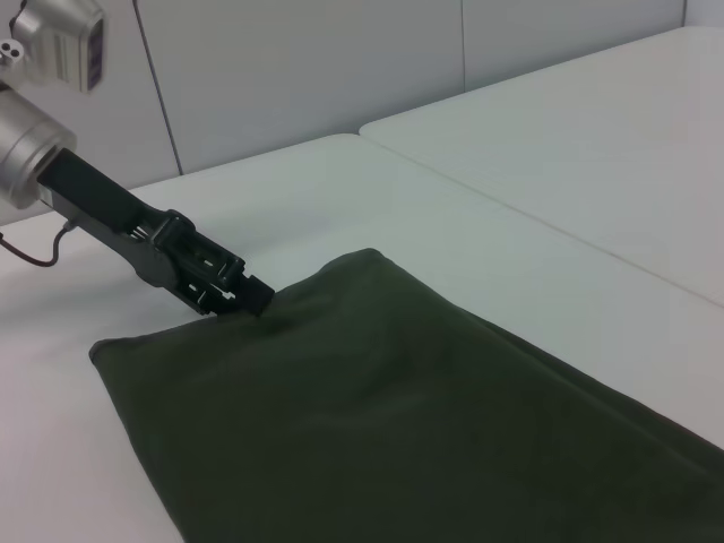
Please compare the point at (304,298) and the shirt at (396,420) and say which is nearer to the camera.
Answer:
shirt at (396,420)
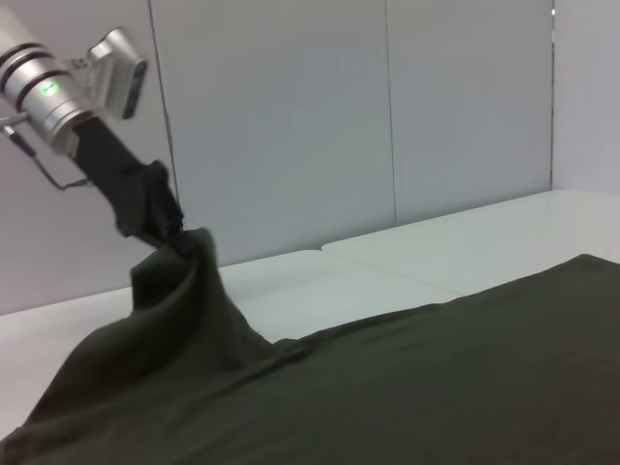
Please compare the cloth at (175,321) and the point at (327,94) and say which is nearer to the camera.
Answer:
cloth at (175,321)
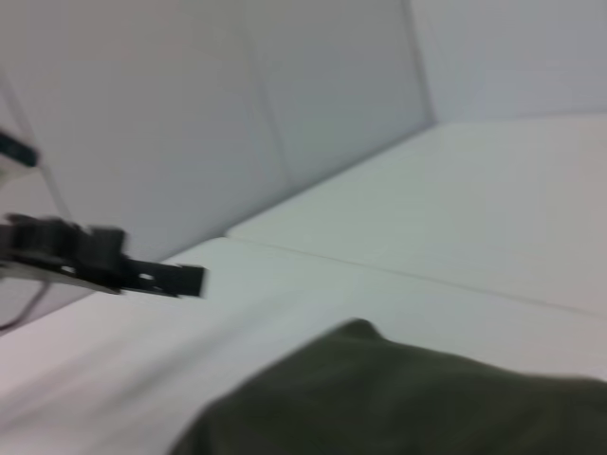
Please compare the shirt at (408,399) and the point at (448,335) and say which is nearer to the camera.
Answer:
shirt at (408,399)
